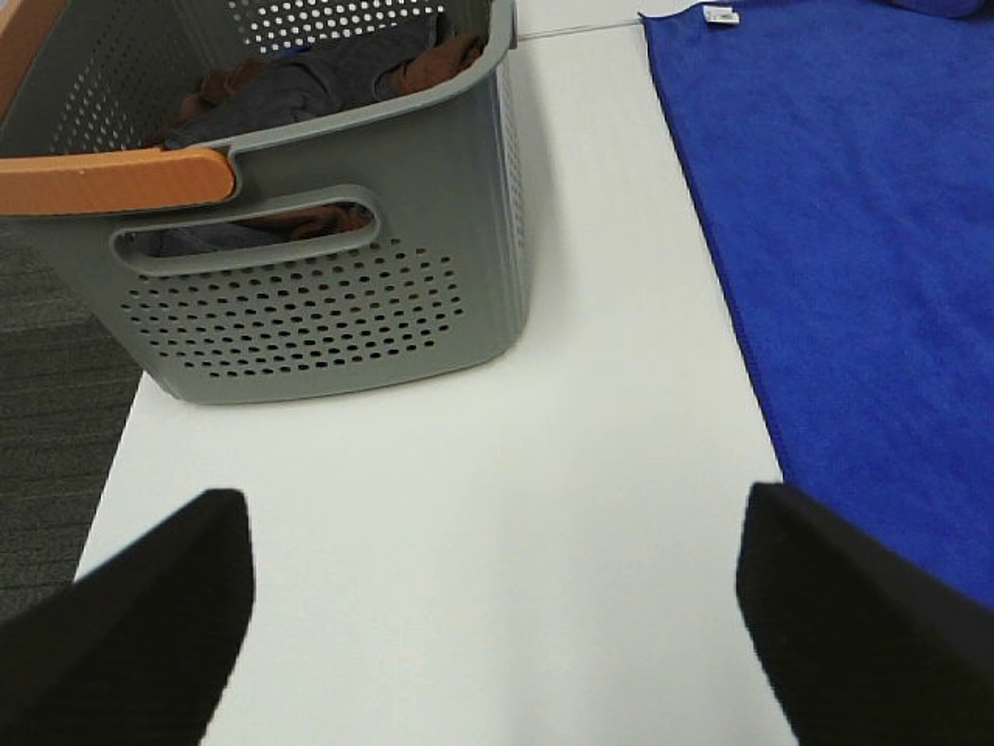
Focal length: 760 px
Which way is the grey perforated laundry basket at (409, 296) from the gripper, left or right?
left
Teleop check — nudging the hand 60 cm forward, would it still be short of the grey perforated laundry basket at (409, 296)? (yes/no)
no
